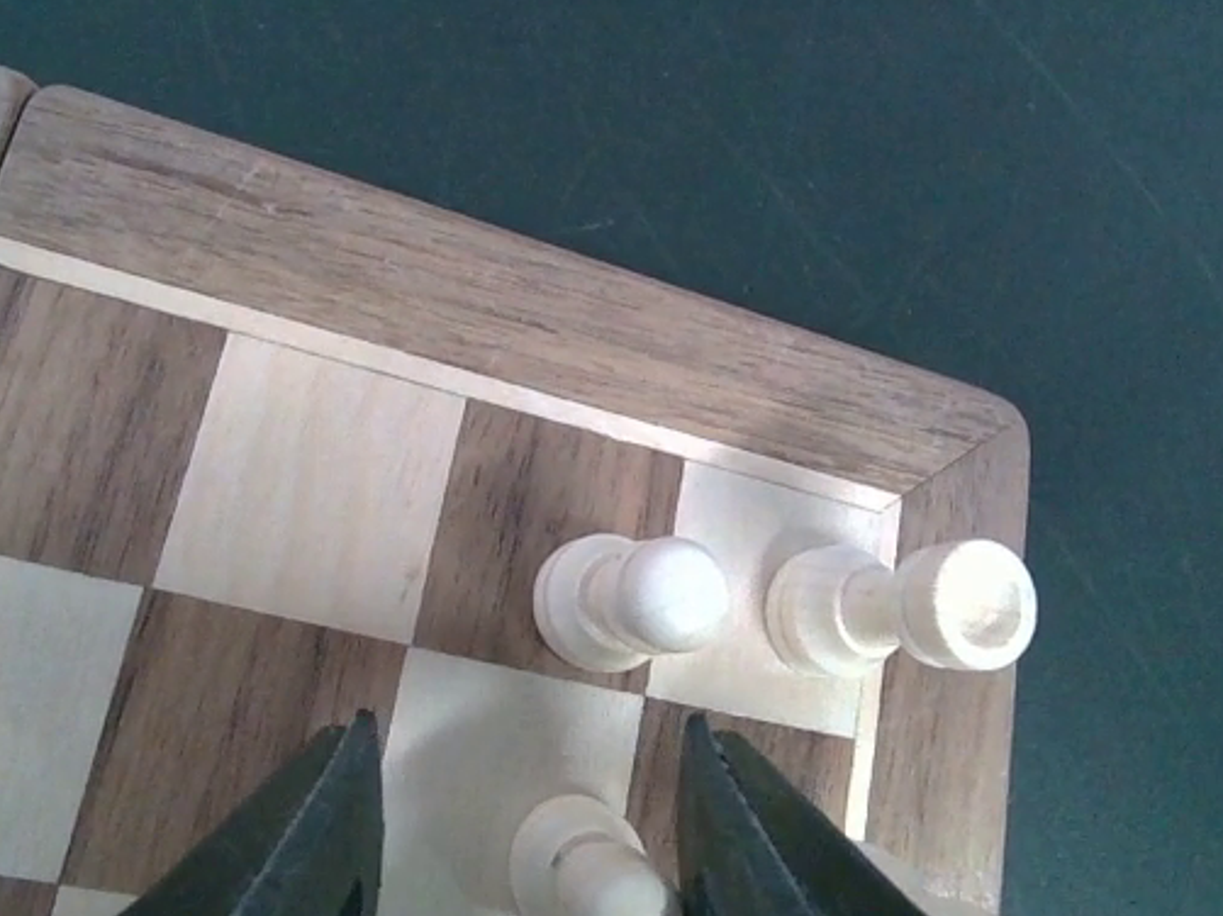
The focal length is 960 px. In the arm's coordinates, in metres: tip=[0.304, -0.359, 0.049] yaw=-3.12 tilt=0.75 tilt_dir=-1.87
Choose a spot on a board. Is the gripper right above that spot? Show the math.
Board: pixel (261, 425)
Spot straight below the gripper: (497, 767)
Gap right in the picture ≈ -0.029 m
Gap up in the picture ≈ 0.038 m
Picture right, in the arm's axes = (cos(yaw), sin(yaw)) = (cos(-3.12), sin(-3.12)) = (-1.000, -0.022)
Picture up, in the arm's axes = (-sin(yaw), cos(yaw)) = (0.022, -1.000)
Move = gap right × picture right + gap up × picture up = -0.029 × (-1.000, -0.022) + 0.038 × (0.022, -1.000) = (0.030, -0.037) m
New position = tip + move = (0.304, -0.359) + (0.030, -0.037) = (0.334, -0.396) m
Length of the move = √(0.030² + (-0.037)²) = 0.048 m
Lined up (within 0.02 m)? 0.048 ≥ 0.02, so no
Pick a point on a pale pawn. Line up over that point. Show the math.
Pale pawn: pixel (617, 602)
Spot straight below the gripper: (497, 767)
Gap right in the picture ≈ 0.006 m
Gap up in the picture ≈ 0.017 m
Picture right, in the arm's axes = (cos(yaw), sin(yaw)) = (cos(-3.12), sin(-3.12)) = (-1.000, -0.022)
Picture up, in the arm's axes = (-sin(yaw), cos(yaw)) = (0.022, -1.000)
Move = gap right × picture right + gap up × picture up = 0.006 × (-1.000, -0.022) + 0.017 × (0.022, -1.000) = (-0.006, -0.017) m
New position = tip + move = (0.304, -0.359) + (-0.006, -0.017) = (0.298, -0.376) m
Length of the move = √((-0.006)² + (-0.017)²) = 0.018 m
Already lined up (within 0.02 m)? 0.018 < 0.02, so yes
